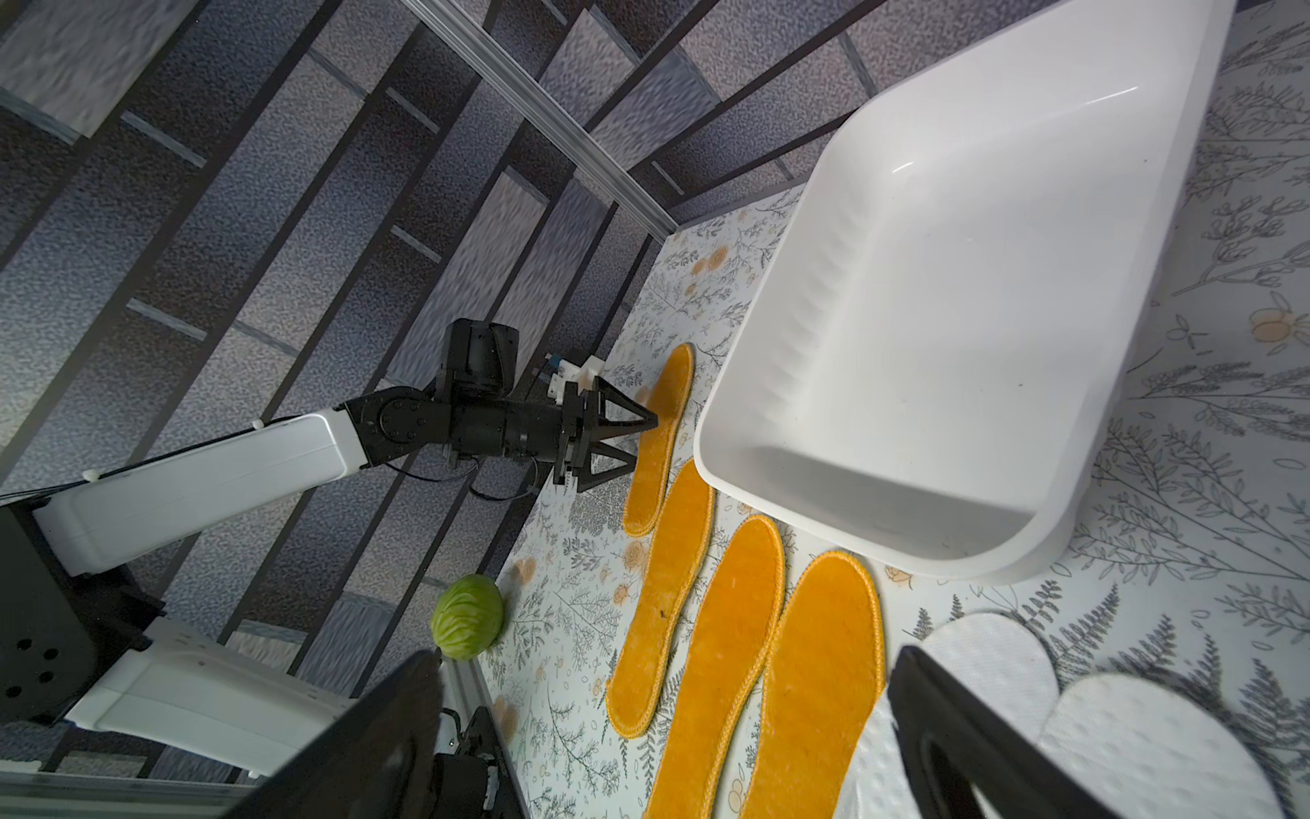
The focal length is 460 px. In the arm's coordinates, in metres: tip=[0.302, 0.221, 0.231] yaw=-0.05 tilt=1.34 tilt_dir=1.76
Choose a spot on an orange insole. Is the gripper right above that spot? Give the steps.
Orange insole: pixel (744, 598)
Going straight down, the gripper lands at: (1010, 791)
Offset right in the picture ≈ -0.128 m
Offset up in the picture ≈ 0.120 m
Picture right, in the arm's axes = (cos(yaw), sin(yaw)) = (cos(-0.05), sin(-0.05)) = (0.999, -0.050)
Picture up, in the arm's axes = (-sin(yaw), cos(yaw)) = (0.050, 0.999)
Move = offset right × picture right + offset up × picture up = -0.128 × (0.999, -0.050) + 0.120 × (0.050, 0.999) = (-0.122, 0.126) m
Goal = tip + move = (0.302, 0.221) + (-0.122, 0.126) = (0.180, 0.347) m
Distance to move = √((-0.122)² + 0.126²) = 0.175 m
Lined up (within 0.02 m)? 0.175 ≥ 0.02, so no
